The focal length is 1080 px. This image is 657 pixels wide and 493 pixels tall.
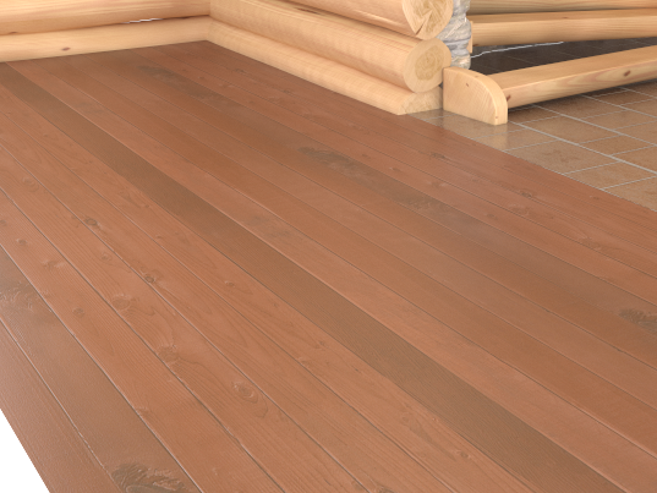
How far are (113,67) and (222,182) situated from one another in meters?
3.08

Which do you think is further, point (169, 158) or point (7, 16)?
point (7, 16)

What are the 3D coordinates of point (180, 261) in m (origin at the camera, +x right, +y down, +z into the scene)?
(-0.62, 0.06, 4.66)

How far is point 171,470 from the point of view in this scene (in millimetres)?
3151

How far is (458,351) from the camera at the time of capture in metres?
3.76

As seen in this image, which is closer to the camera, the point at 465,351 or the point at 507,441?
the point at 507,441

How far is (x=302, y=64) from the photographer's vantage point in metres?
7.87

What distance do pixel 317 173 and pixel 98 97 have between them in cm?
235

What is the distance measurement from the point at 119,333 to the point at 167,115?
3176 mm

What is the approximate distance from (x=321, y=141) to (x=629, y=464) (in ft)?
11.9

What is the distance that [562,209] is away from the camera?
510 centimetres

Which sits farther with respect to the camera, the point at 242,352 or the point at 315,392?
the point at 242,352

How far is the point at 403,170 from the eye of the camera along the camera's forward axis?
18.9 ft

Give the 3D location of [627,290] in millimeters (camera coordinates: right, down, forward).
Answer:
(1176, 173, 4190)

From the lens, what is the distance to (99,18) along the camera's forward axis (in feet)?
29.2

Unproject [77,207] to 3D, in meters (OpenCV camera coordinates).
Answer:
(-1.20, -0.19, 5.36)

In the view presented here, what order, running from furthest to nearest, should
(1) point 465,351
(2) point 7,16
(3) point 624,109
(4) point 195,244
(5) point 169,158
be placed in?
(2) point 7,16, (3) point 624,109, (5) point 169,158, (4) point 195,244, (1) point 465,351

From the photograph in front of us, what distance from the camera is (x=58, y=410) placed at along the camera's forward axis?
3509mm

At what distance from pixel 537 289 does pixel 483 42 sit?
3367mm

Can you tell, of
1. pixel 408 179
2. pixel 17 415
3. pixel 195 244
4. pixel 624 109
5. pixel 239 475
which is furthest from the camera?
pixel 624 109

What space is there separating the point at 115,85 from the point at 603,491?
5.66 m

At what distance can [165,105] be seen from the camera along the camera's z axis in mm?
7211

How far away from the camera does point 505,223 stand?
495cm
